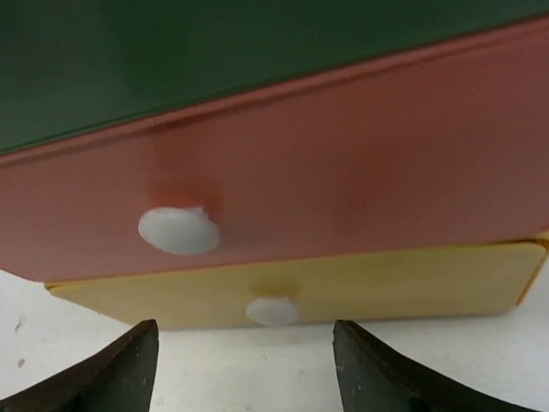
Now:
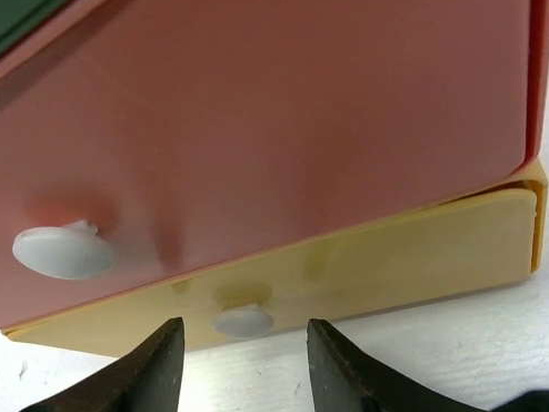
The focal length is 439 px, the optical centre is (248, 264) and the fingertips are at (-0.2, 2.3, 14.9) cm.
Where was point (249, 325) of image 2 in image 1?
[277, 314]
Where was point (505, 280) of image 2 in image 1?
[489, 310]
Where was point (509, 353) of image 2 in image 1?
[485, 369]
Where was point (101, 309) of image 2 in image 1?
[150, 280]
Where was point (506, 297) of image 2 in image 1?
[486, 324]
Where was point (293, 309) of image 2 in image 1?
[315, 306]
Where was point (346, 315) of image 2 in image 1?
[354, 318]
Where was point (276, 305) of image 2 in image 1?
[302, 301]
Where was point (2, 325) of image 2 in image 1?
[50, 279]
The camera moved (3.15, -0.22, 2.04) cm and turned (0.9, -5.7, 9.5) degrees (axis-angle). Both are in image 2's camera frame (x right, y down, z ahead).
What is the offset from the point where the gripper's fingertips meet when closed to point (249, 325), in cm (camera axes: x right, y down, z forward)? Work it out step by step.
Match in image 1: (277, 314)
Lens distortion: small
With the camera's turn undone = (277, 314) rotated by (-0.9, 5.7, -9.5) degrees = (330, 312)
Parallax in x = 330 - 249 = 81 px
Pixels from centre = 330 - 248 = 82 px
Depth = (focal length · move right - pixels from centre · move ahead) / parallax = (439 · 3.15 - 82 · 2.04) / 81 = (1382.85 - 167.28) / 81 = 1215.57 / 81 = 15.0 cm
Right of the camera = (x - centre x) · depth / focal length = (249 - 248) · 15.0 / 439 = 0.0 cm
Down from the camera = (y - centre y) · depth / focal length = (325 - 264) · 15.0 / 439 = 2.1 cm
Offset = (right, down, depth) - fingertips = (0.0, 2.1, 15.0) - (-0.2, 2.3, 14.9) = (0.2, -0.2, 0.1) cm
If I closed now, would that point be between the fingertips? yes
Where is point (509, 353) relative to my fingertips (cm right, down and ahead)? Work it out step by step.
Match in image 1: (485, 369)
Lens distortion: small
With the camera's turn undone = (485, 369) rotated by (-0.9, 5.7, -9.5) degrees = (562, 336)
Parallax in x = 562 - 509 = 53 px
Pixels from centre = 562 - 248 = 314 px
Depth = (focal length · move right - pixels from centre · move ahead) / parallax = (439 · 3.15 - 314 · 2.04) / 53 = (1382.85 - 640.56) / 53 = 742.29 / 53 = 14.0 cm
Right of the camera = (x - centre x) · depth / focal length = (509 - 248) · 14.0 / 439 = 8.3 cm
Down from the camera = (y - centre y) · depth / focal length = (353 - 264) · 14.0 / 439 = 2.8 cm
Offset = (right, down, depth) - fingertips = (8.3, 2.8, 14.0) - (-0.2, 2.3, 14.9) = (8.5, 0.5, -0.9) cm
If I closed now, would that point be between the fingertips? no
